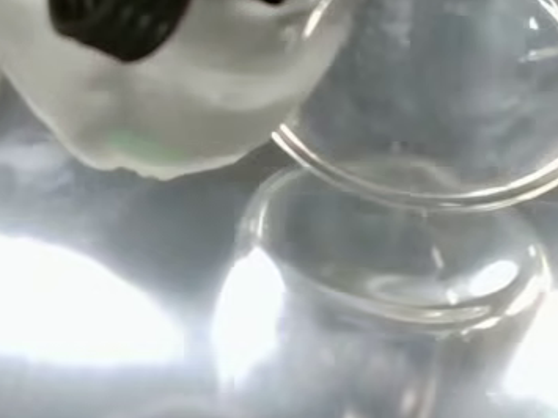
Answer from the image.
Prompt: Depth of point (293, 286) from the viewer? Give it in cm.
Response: Approximately 24 cm.

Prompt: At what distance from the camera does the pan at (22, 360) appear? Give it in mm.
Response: Somewhere near 220 mm.

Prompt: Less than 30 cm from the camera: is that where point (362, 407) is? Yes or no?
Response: Yes

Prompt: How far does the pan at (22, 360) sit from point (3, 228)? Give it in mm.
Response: Roughly 41 mm.

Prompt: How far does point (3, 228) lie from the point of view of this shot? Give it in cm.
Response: It's 25 cm away.

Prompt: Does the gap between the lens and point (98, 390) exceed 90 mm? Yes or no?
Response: Yes

